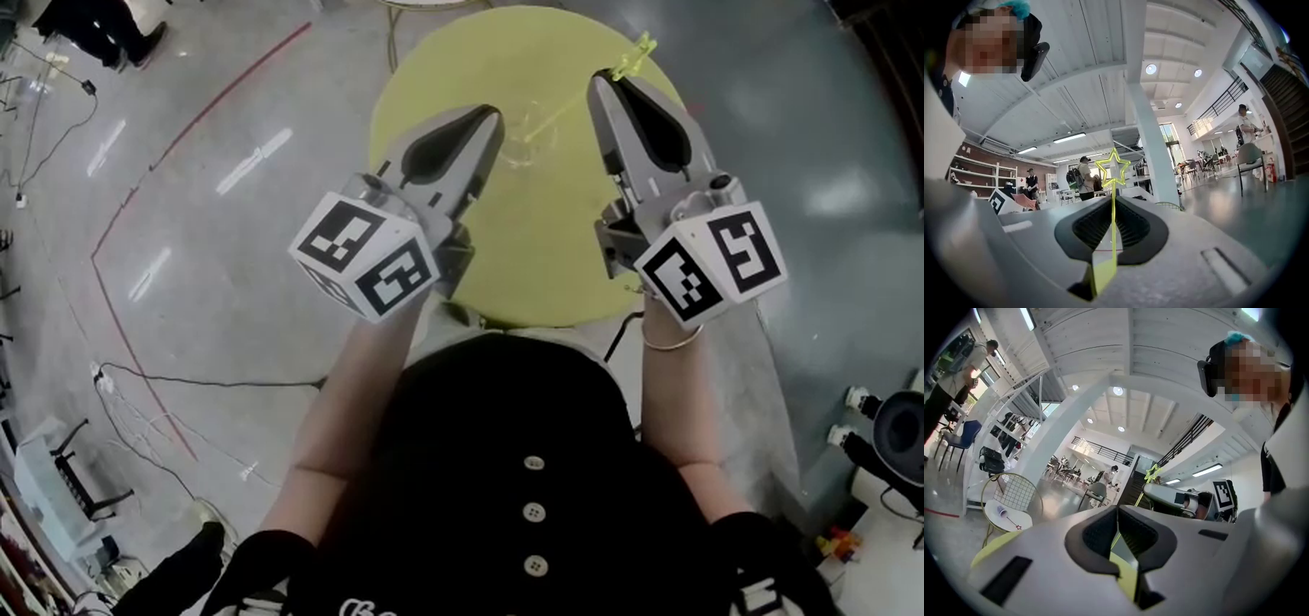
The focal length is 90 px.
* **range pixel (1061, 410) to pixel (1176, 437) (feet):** 23.6
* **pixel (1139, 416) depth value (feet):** 19.5
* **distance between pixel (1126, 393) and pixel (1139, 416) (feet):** 6.0
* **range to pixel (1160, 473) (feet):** 13.5
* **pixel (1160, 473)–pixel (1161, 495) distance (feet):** 14.7
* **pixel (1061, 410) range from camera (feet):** 2.8
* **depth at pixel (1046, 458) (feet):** 2.8
